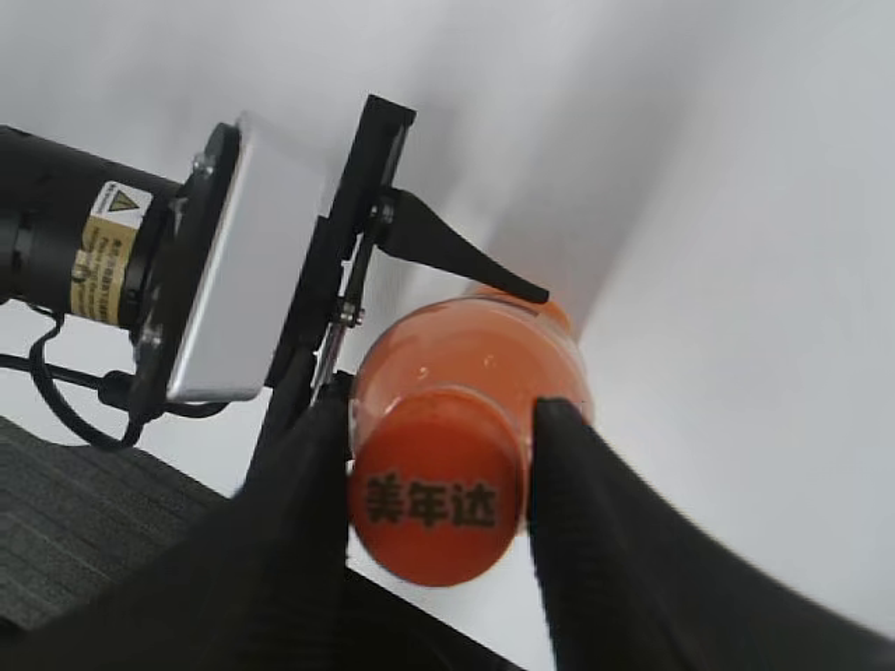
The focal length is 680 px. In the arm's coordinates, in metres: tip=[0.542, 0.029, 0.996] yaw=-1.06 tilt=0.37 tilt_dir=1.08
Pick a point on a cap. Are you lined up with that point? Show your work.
Cap: at (441, 505)
Going straight down, the gripper lands at: (444, 453)
Gap right in the image ~ 0.002 m
Gap up in the image ~ -0.005 m
Image right, in the arm's axes = (cos(yaw), sin(yaw)) = (cos(-1.06), sin(-1.06)) = (0.489, -0.872)
Image up, in the arm's axes = (-sin(yaw), cos(yaw)) = (0.872, 0.489)
Move = gap right * image right + gap up * image up = 0.002 * (0.489, -0.872) + (-0.005) * (0.872, 0.489) = (-0.003, -0.004) m
New position = tip + move = (0.542, 0.029) + (-0.003, -0.004) = (0.539, 0.025) m
Distance to move = sqrt((-0.003)**2 + (-0.004)**2) = 0.005 m
Lined up (within 0.02 m)? 0.005 < 0.02, so yes
